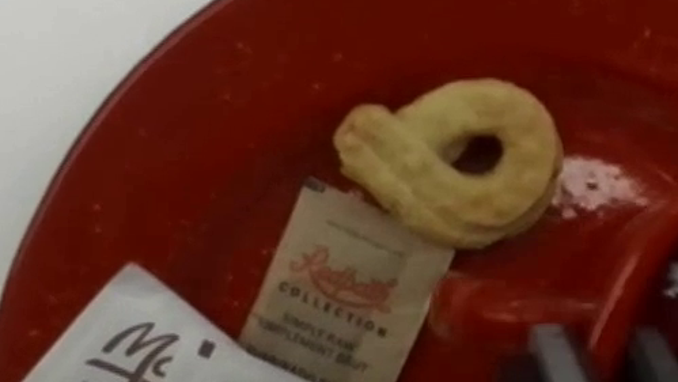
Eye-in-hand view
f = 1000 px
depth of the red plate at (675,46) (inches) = 9
